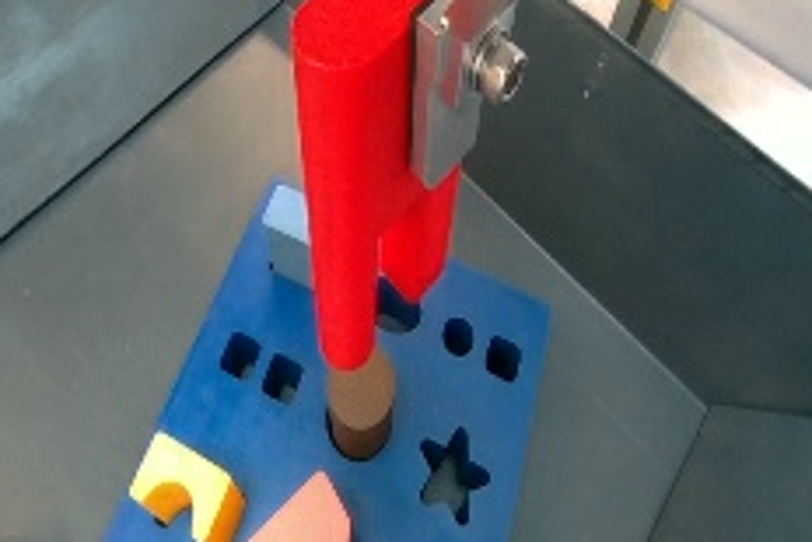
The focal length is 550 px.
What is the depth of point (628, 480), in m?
0.399
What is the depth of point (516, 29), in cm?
42.1
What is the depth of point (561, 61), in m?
0.405
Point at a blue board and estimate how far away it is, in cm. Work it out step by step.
Position in the image: (470, 365)
Edge pixels: (169, 396), (513, 517)
Span in pixels = √((513 − 169)² + (517 − 396)²) = 365 px
True span ≈ 23.0 cm
Distance from the camera = focal length × true span ÷ span in pixels = 550 × 23.0 ÷ 365 = 34.7 cm
